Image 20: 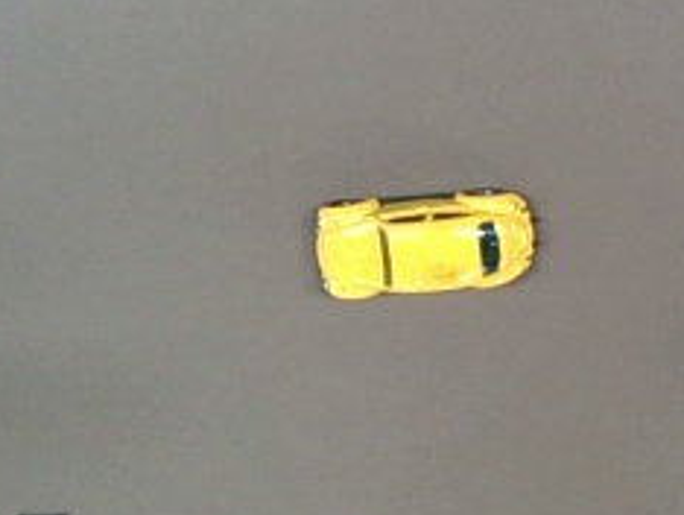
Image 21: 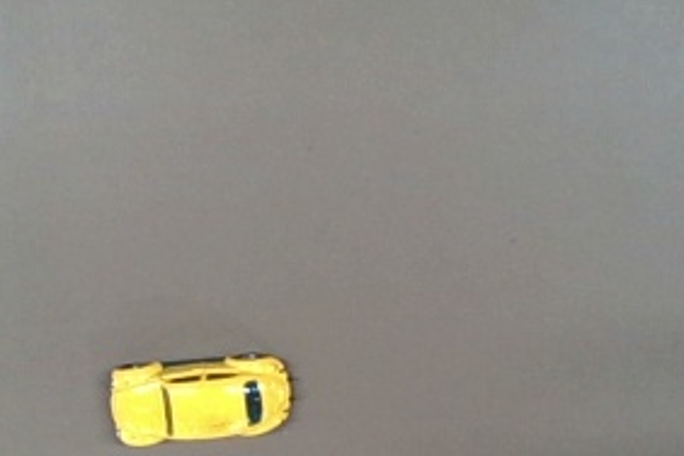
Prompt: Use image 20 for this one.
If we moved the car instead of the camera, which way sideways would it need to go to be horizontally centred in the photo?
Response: left

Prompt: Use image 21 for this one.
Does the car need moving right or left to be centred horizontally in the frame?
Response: right

